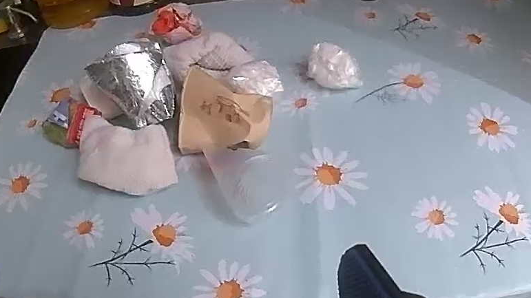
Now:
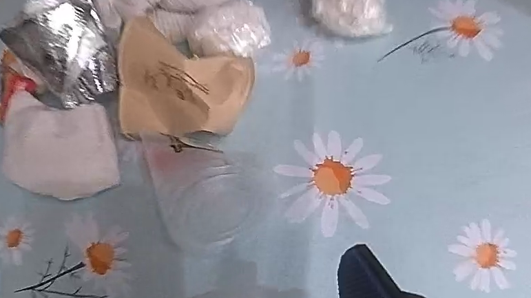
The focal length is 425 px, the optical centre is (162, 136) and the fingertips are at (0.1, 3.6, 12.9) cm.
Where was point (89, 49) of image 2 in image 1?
[160, 85]
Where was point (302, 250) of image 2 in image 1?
[313, 219]
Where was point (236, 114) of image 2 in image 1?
[265, 133]
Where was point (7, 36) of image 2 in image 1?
[95, 70]
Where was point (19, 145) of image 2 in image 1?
[102, 153]
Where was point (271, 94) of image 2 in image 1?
[282, 125]
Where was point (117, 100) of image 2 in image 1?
[177, 123]
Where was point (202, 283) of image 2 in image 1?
[247, 245]
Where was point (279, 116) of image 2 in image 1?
[289, 138]
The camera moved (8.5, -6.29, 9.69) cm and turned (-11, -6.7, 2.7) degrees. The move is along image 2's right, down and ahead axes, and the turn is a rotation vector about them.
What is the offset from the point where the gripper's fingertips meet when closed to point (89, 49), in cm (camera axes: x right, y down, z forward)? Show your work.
In image 1: (160, 85)
Lens distortion: small
With the camera's turn undone = (160, 85) rotated by (11, 6.7, -2.7) degrees = (207, -3)
Parallax in x = 207 - 89 = 118 px
Pixels from centre = 207 - 162 = 45 px
Depth = (focal length * move right - pixels from centre * move ahead) / parallax = (425 * 8.5 - 45 * 9.69) / 118 = (3612.5 - 436.05) / 118 = 3176.45 / 118 = 26.9 cm
Right of the camera ≈ -4.8 cm
Down from the camera ≈ -5.6 cm
From the fingertips = (right, down, depth) - fingertips = (-4.8, -5.6, 26.9) - (0.1, 3.6, 12.9) = (-4.9, -9.2, 14.0) cm
Between the fingers? no
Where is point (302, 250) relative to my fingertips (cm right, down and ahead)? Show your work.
In image 1: (313, 219)
Lens distortion: noticeable, but triangulation still works here
With the camera's turn undone = (313, 219) rotated by (11, 6.7, -2.7) degrees = (370, 130)
Parallax in y = 130 - 250 = -120 px
Pixels from centre = 130 - 136 = -6 px
Depth = (focal length * move down - pixels from centre * move ahead) / parallax = (425 * (-6.29) - (-6) * 9.69) / (-120) = (-2673.25 - (-58.14)) / (-120) = -2615.11 / (-120) = 21.8 cm
Right of the camera ≈ 7.7 cm
Down from the camera ≈ 6.3 cm
From the fingertips = (right, down, depth) - fingertips = (7.7, 6.3, 21.8) - (0.1, 3.6, 12.9) = (7.6, 2.7, 8.9) cm
Between the fingers? no
